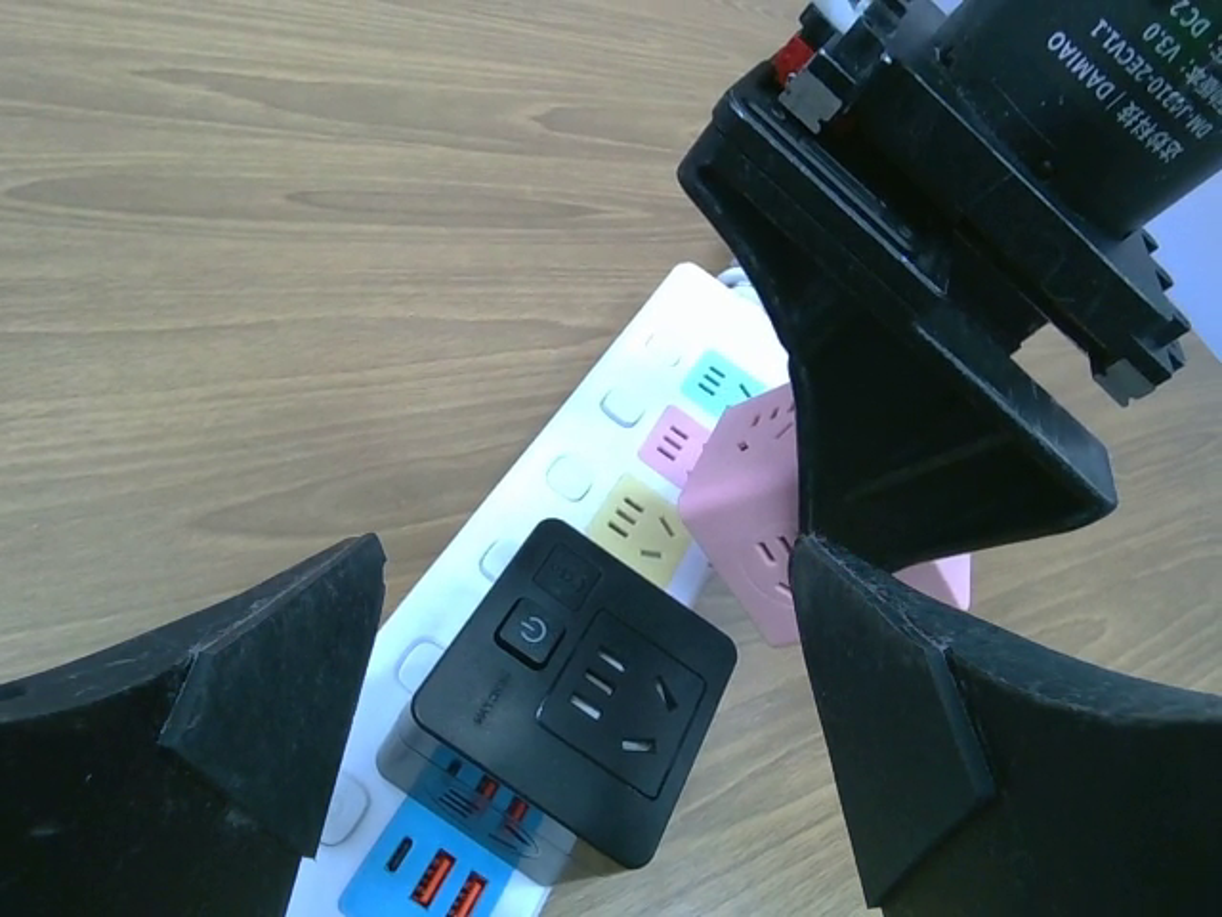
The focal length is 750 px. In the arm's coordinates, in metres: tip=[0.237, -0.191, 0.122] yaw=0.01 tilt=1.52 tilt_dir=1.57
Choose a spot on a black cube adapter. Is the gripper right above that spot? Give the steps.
Black cube adapter: pixel (548, 736)
Going straight down, the gripper lands at: (547, 604)
Gap right in the image ~ 0.003 m
Gap up in the image ~ -0.029 m
Image right, in the arm's axes = (cos(yaw), sin(yaw)) = (cos(0.01), sin(0.01)) = (1.000, 0.010)
Image up, in the arm's axes = (-sin(yaw), cos(yaw)) = (-0.010, 1.000)
Move = gap right * image right + gap up * image up = 0.003 * (1.000, 0.010) + (-0.029) * (-0.010, 1.000) = (0.003, -0.029) m
Goal = tip + move = (0.237, -0.191) + (0.003, -0.029) = (0.240, -0.220) m
Length of the move = sqrt(0.003**2 + (-0.029)**2) = 0.029 m
Lined up (within 0.02 m)? 0.029 >= 0.02, so no
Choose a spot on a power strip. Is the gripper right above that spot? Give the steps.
Power strip: pixel (697, 352)
Going straight down, the gripper lands at: (547, 604)
Gap right in the image ~ 0.076 m
Gap up in the image ~ 0.156 m
Image right, in the arm's axes = (cos(yaw), sin(yaw)) = (cos(0.01), sin(0.01)) = (1.000, 0.010)
Image up, in the arm's axes = (-sin(yaw), cos(yaw)) = (-0.010, 1.000)
Move = gap right * image right + gap up * image up = 0.076 * (1.000, 0.010) + 0.156 * (-0.010, 1.000) = (0.074, 0.157) m
Goal = tip + move = (0.237, -0.191) + (0.074, 0.157) = (0.311, -0.034) m
Length of the move = sqrt(0.074**2 + 0.157**2) = 0.174 m
Lined up (within 0.02 m)? 0.174 >= 0.02, so no
